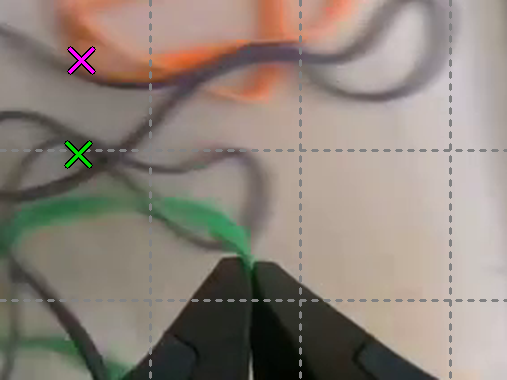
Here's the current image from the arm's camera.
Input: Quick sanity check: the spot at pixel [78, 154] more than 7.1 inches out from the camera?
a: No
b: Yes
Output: a: No
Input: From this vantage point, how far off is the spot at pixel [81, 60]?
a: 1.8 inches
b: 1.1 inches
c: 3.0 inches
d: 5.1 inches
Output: d: 5.1 inches
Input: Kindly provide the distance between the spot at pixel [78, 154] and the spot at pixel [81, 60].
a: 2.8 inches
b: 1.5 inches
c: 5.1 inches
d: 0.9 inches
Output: d: 0.9 inches
